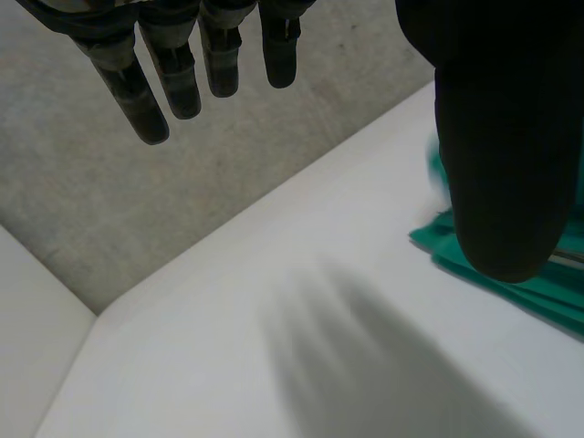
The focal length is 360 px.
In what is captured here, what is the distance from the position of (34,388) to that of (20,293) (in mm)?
153

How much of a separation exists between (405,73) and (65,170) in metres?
0.65

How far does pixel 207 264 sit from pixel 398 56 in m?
0.53

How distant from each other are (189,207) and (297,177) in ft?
0.69

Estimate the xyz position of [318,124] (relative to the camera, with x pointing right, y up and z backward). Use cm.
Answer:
(5.0, 18.7, -68.6)

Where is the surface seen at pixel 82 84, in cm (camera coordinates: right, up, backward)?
(-34.1, 22.3, -57.5)

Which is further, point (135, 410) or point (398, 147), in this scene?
point (398, 147)

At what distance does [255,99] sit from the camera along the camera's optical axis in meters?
0.65

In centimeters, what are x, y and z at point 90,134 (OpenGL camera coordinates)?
(-34.0, 14.7, -59.8)

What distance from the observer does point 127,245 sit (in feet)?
2.18

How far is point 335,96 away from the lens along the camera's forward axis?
0.68 meters

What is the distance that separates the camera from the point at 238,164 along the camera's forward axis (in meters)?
0.67

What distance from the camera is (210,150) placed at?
0.65m

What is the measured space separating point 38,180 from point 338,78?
55.6cm

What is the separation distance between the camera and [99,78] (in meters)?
0.58

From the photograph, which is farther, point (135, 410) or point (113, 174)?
point (113, 174)

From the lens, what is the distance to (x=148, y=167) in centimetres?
63.6

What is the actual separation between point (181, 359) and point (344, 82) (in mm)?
548

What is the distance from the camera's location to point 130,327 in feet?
1.79

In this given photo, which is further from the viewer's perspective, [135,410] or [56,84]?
[56,84]

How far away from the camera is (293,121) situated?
67.4 cm
